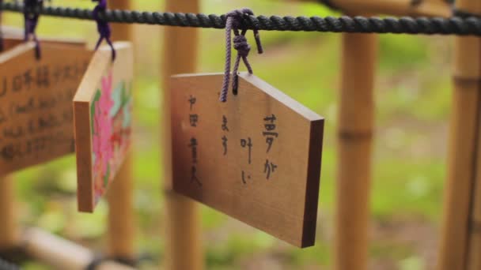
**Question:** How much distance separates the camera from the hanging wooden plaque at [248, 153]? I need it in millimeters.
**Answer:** 548 mm

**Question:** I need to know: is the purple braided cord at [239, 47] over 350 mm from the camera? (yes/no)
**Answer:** yes

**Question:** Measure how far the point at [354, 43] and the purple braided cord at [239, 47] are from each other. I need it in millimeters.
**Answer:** 310 mm

